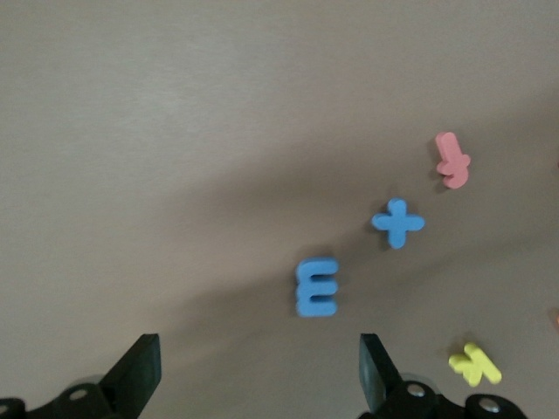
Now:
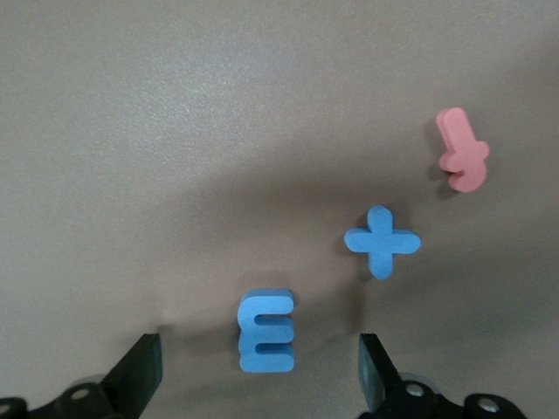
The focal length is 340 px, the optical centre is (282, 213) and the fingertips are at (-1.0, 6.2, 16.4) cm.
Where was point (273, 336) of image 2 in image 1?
[322, 290]
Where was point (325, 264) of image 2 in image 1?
[358, 238]
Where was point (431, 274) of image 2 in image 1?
[430, 245]
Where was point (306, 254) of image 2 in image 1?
[343, 231]
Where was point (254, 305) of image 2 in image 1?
[310, 268]
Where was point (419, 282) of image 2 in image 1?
[422, 250]
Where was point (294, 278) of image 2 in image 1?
[337, 248]
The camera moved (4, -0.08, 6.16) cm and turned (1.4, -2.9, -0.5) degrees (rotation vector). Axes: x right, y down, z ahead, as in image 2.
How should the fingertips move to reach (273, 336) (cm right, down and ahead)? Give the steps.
In image 1: (322, 290)
Lens distortion: small
With the camera's turn undone = (322, 290) rotated by (-1.4, 2.9, 0.5) degrees = (339, 300)
Disparity in x = 339 - 273 = 66 px
Pixels from centre = 339 - 282 = 57 px
Depth = (focal length · move right - pixels from centre · move ahead) / disparity = (340 · 4 - 57 · 6.16) / 66 = (1360 - 351.12) / 66 = 1008.88 / 66 = 15.3 cm
Right of the camera = (x - centre x) · depth / focal length = (273 - 282) · 15.3 / 340 = -0.4 cm
Down from the camera = (y - centre y) · depth / focal length = (336 - 213) · 15.3 / 340 = 5.5 cm
Offset = (right, down, depth) - fingertips = (-0.4, 5.5, 15.3) - (-1.0, 6.2, 16.4) = (0.6, -0.7, -1.1) cm
Between the fingers? yes
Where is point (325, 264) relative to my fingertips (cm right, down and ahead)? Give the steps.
In image 1: (358, 238)
Lens distortion: small
With the camera's turn undone = (358, 238) rotated by (-1.4, 2.9, 0.5) degrees = (376, 247)
Disparity in x = 376 - 325 = 51 px
Pixels from centre = 376 - 282 = 94 px
Depth = (focal length · move right - pixels from centre · move ahead) / disparity = (340 · 4 - 94 · 6.16) / 51 = (1360 - 579.04) / 51 = 780.96 / 51 = 15.3 cm
Right of the camera = (x - centre x) · depth / focal length = (325 - 282) · 15.3 / 340 = 1.9 cm
Down from the camera = (y - centre y) · depth / focal length = (264 - 213) · 15.3 / 340 = 2.3 cm
Offset = (right, down, depth) - fingertips = (1.9, 2.3, 15.3) - (-1.0, 6.2, 16.4) = (2.9, -3.9, -1.1) cm
Between the fingers? no
